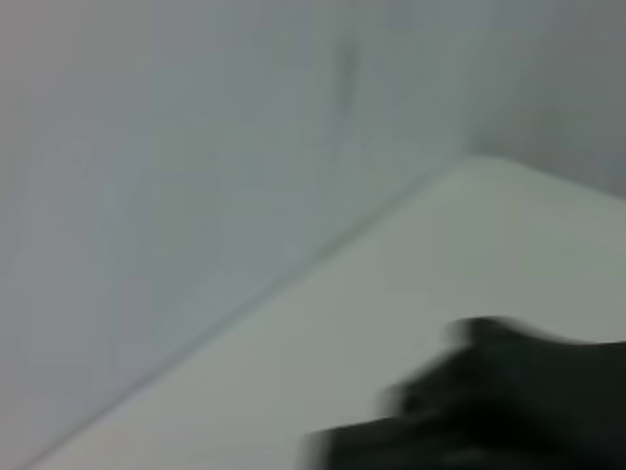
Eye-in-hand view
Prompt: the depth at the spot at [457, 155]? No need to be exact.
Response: 32 in

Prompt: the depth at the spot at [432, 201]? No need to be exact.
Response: 32 in

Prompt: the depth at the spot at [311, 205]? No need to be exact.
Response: 26 in

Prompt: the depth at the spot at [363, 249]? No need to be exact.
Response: 30 in

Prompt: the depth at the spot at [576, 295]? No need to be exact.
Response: 29 in

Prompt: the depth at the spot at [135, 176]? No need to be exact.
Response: 21 in

